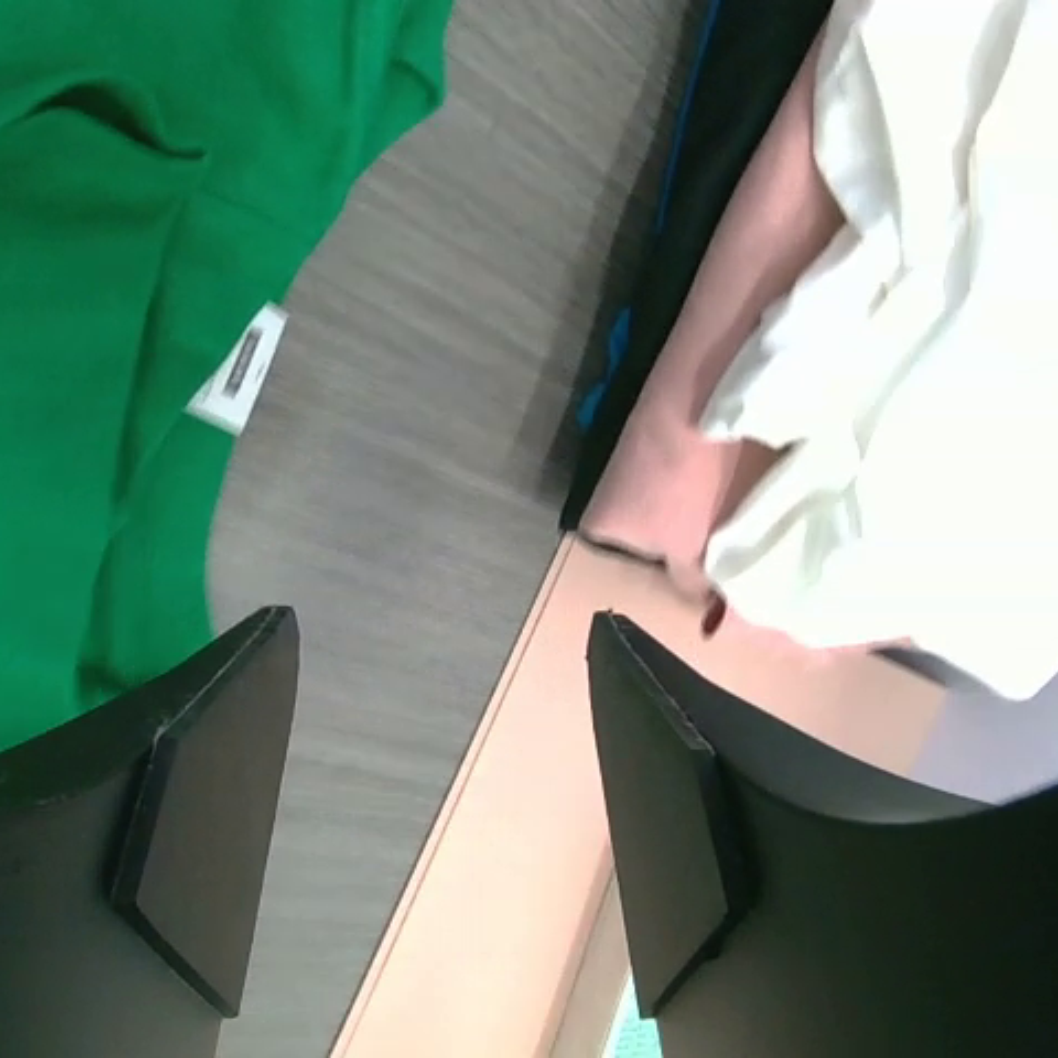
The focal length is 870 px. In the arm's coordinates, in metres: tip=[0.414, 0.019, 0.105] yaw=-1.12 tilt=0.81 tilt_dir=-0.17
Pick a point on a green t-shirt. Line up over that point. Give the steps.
Green t-shirt: at (27, 210)
Spot straight below the gripper: (267, 527)
Gap right in the picture ≈ -0.051 m
Gap up in the picture ≈ 0.074 m
Picture right, in the arm's axes = (cos(yaw), sin(yaw)) = (cos(-1.12), sin(-1.12)) = (0.436, -0.900)
Picture up, in the arm's axes = (-sin(yaw), cos(yaw)) = (0.900, 0.436)
Move = gap right × picture right + gap up × picture up = -0.051 × (0.436, -0.900) + 0.074 × (0.900, 0.436) = (0.044, 0.078) m
New position = tip + move = (0.414, 0.019) + (0.044, 0.078) = (0.458, 0.097) m
Length of the move = √(0.044² + 0.078²) = 0.090 m
Lined up before the move (within 0.02 m)? 0.090 ≥ 0.02, so no
